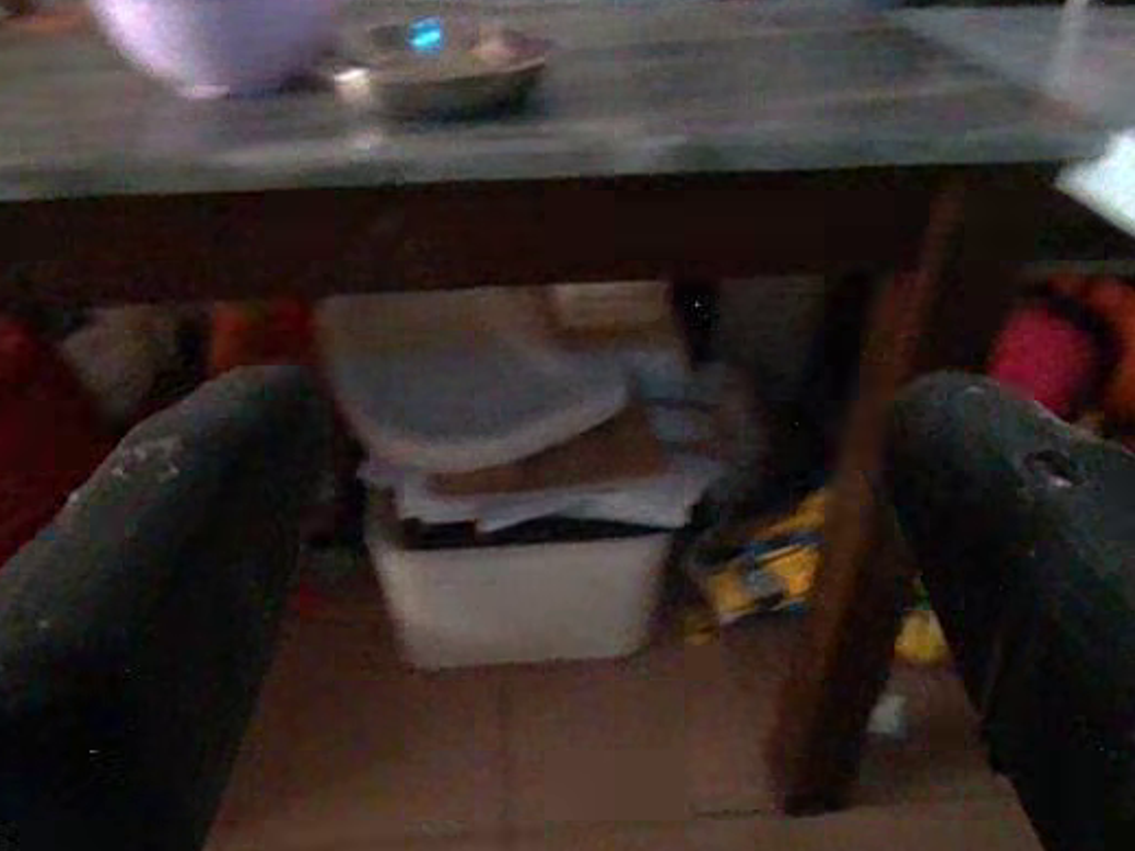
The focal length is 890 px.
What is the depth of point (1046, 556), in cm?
6.8
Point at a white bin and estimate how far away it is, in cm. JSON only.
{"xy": [517, 604], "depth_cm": 93.6}
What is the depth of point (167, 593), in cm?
6.4
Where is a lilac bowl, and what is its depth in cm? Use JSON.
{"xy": [217, 25], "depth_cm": 45.4}
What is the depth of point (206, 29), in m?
0.46
